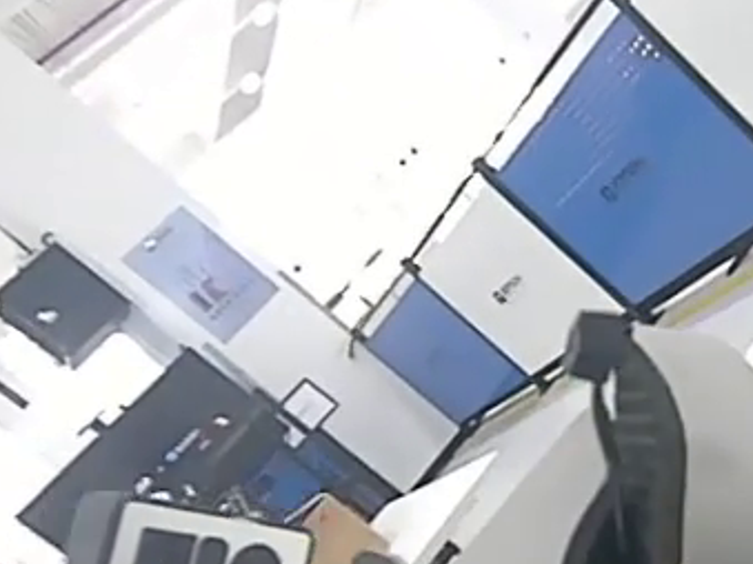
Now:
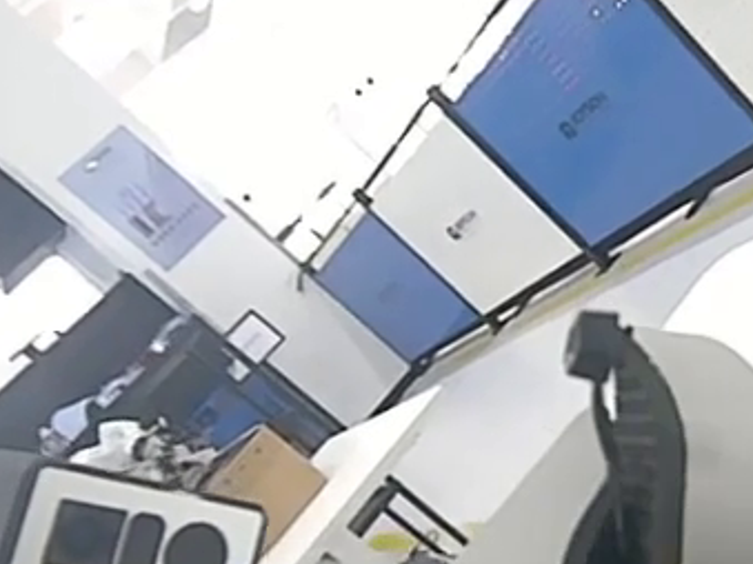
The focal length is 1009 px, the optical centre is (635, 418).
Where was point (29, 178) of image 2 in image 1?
[95, 259]
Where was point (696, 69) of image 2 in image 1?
[732, 132]
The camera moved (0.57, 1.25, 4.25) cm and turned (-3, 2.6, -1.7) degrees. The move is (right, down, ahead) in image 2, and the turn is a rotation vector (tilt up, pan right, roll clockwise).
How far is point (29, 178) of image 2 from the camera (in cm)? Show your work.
Match in image 1: (95, 259)
Lens distortion: too large to triangulate
Depth ≈ 479.3 cm
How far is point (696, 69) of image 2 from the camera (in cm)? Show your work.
Match in image 1: (732, 132)
Lens distortion: small
Without the rotation = (732, 132) rotated by (3, -2.6, 1.7) degrees = (696, 78)
Disparity in y = 78 - 69 = 9 px, too small to triangulate
Depth ≈ 319.5 cm
